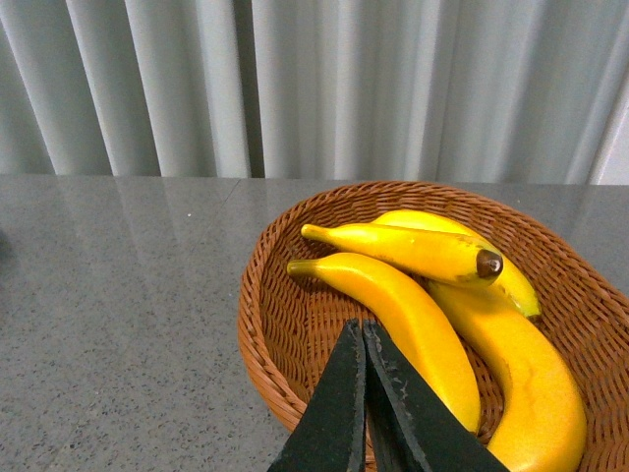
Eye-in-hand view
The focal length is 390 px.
### Depth reading at the surface at 284,106? In inches, please.
23.8 inches or so.

### distance from camera to the surface at 493,348? In inches, please.
The depth is 10.3 inches.

### the surface at 393,248 or the surface at 599,447 nearer to camera
Looks like the surface at 599,447.

### Distance of the surface at 104,403 from camera < 20 inches?
Yep

### What's the depth to the surface at 215,80? In inches, please.
23.2 inches.

